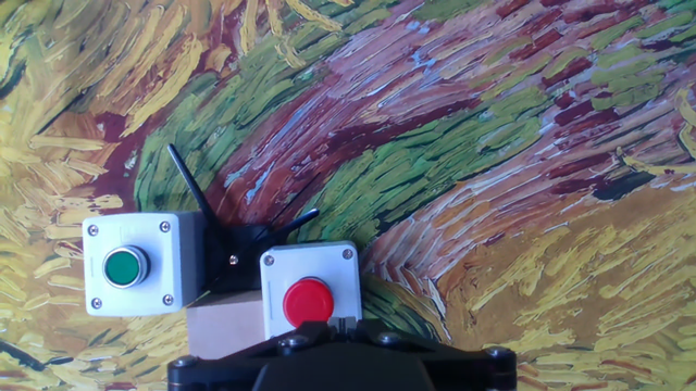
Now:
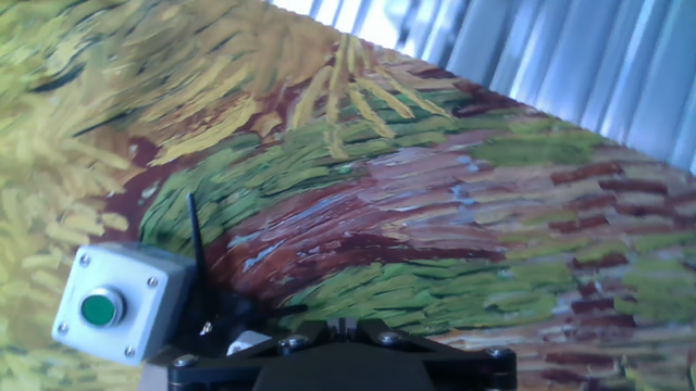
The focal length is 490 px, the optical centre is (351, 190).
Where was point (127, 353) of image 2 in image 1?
[166, 301]
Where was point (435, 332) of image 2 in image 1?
[442, 192]
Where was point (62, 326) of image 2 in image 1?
[94, 302]
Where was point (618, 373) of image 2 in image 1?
[618, 164]
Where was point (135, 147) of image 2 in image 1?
[102, 124]
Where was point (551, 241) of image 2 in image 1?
[517, 70]
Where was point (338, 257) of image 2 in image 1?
[331, 159]
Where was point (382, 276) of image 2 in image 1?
[376, 160]
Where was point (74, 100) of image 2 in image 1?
[27, 99]
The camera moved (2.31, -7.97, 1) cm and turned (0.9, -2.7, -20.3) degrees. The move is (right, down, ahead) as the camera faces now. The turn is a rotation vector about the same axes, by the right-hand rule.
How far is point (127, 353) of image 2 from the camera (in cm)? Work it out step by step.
In image 1: (166, 301)
Lens distortion: small
With the camera's turn undone = (166, 301) rotated by (-0.9, 2.7, 20.3) degrees = (163, 241)
Disparity in y = 241 - 353 = -112 px
Pixels from centre = 241 - 190 = 51 px
Depth = (focal length · move down - pixels from centre · move ahead) / disparity = (490 · (-7.97) - 51 · 1) / (-112) = (-3905.3 - 51) / (-112) = -3956.3 / (-112) = 35.3 cm
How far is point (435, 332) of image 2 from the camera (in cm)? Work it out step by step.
In image 1: (442, 192)
Lens distortion: small
With the camera's turn undone = (442, 192) rotated by (-0.9, 2.7, 20.3) degrees = (458, 235)
Disparity in y = 235 - 332 = -97 px
Pixels from centre = 235 - 190 = 45 px
Depth = (focal length · move down - pixels from centre · move ahead) / disparity = (490 · (-7.97) - 45 · 1) / (-97) = (-3905.3 - 45) / (-97) = -3950.3 / (-97) = 40.7 cm
